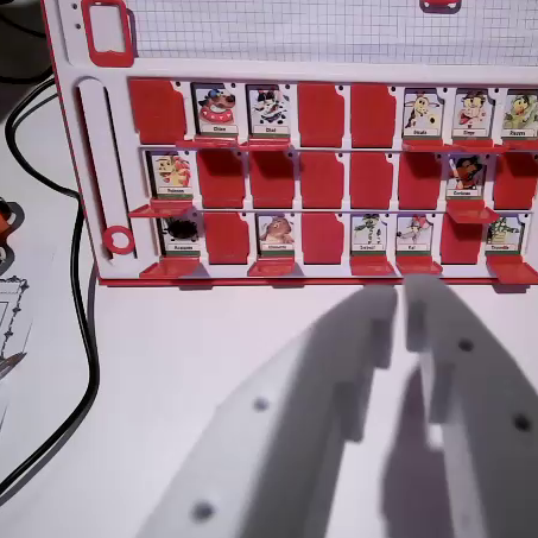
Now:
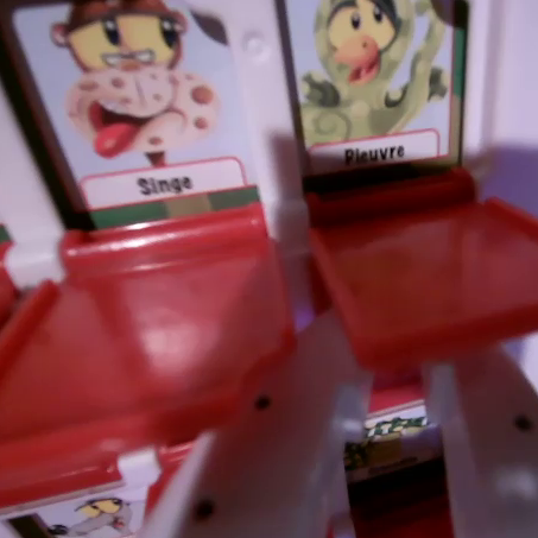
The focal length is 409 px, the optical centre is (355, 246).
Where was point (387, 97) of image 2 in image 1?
[523, 120]
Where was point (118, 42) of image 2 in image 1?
[472, 102]
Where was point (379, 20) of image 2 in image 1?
[524, 103]
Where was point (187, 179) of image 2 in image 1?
[473, 132]
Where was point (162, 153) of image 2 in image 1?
[471, 125]
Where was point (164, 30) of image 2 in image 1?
[481, 100]
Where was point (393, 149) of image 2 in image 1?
[522, 132]
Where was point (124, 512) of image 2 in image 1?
[418, 232]
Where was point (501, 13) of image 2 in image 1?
out of view
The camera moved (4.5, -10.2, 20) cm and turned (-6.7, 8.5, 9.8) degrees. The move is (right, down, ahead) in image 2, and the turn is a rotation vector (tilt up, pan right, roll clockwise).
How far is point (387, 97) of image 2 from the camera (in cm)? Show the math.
In image 1: (523, 120)
Lens distortion: small
With the camera's turn undone = (523, 120) rotated by (6.7, -8.5, -9.8) degrees = (434, 50)
Shift in x = 434 - 387 = 47 px
Pixels from centre = 434 - 355 = 79 px
Depth = (focal length * move right - pixels from centre * move ahead) / shift = (409 * 4.5 - 79 * 20) / 47 = (1840.5 - 1580) / 47 = 260.5 / 47 = 5.5 cm
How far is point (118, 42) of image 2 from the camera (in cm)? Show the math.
In image 1: (472, 102)
Lens distortion: small
With the camera's turn undone = (472, 102) rotated by (6.7, -8.5, -9.8) degrees = (382, 37)
Shift in x = 382 - 118 = 264 px
Pixels from centre = 382 - 355 = 27 px
Depth = (focal length * move right - pixels from centre * move ahead) / shift = (409 * 4.5 - 27 * 20) / 264 = (1840.5 - 540) / 264 = 1300.5 / 264 = 4.9 cm
